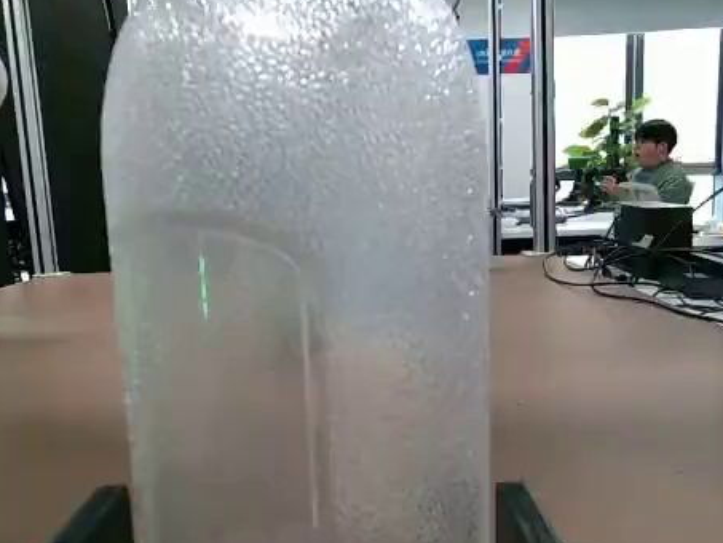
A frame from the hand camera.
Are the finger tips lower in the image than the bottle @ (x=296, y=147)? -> Yes.
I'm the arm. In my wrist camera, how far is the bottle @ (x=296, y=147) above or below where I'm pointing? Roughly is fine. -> 8 cm up in the wrist view.
